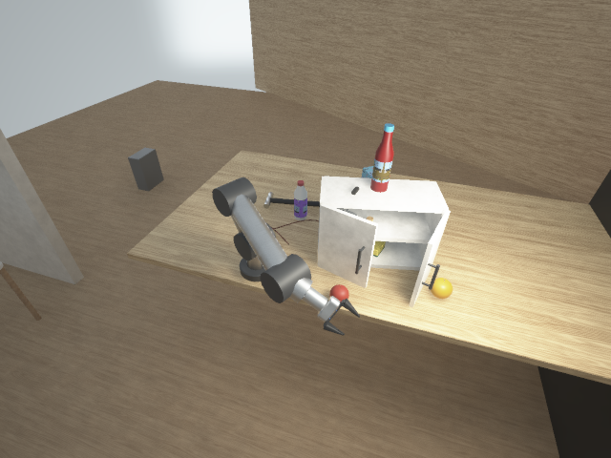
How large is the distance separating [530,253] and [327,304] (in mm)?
950

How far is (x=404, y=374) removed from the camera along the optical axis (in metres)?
1.781

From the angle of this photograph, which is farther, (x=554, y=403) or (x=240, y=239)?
(x=554, y=403)

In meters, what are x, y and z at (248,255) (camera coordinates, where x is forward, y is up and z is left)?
(1.143, -0.090, 0.194)

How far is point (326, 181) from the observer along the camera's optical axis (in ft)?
4.049

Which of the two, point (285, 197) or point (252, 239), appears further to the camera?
point (285, 197)

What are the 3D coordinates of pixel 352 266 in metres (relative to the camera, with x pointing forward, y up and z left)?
(1.178, -0.132, -0.166)

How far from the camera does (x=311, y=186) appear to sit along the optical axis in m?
1.762

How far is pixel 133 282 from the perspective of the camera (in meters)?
2.272

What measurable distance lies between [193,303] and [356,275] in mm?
1341

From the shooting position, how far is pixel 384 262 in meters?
1.286

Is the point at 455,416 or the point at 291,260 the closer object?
the point at 291,260

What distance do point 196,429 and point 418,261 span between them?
1269mm

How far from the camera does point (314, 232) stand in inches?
57.35

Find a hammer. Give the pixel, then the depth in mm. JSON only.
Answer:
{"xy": [284, 201], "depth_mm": 1610}

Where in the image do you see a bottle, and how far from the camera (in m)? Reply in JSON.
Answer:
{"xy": [383, 161], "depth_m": 1.108}

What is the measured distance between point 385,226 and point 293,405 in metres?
1.028

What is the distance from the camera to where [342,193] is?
1.174 meters

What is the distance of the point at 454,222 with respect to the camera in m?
1.524
